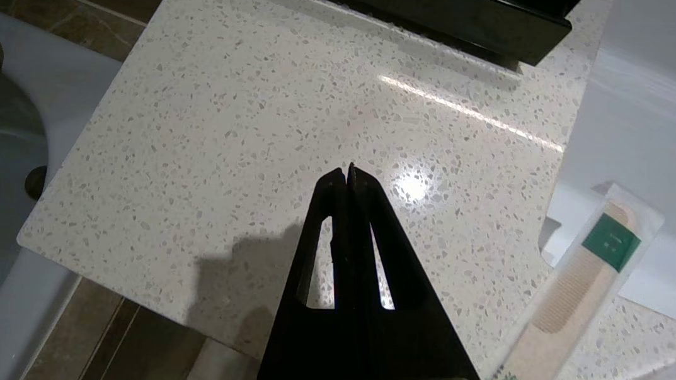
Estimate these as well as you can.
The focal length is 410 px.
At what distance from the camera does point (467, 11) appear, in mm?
268mm

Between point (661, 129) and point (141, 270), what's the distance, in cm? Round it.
53cm

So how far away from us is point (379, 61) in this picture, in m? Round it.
0.30m

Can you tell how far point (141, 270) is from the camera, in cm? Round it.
25cm

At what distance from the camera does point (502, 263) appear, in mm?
268mm

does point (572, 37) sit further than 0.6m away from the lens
no

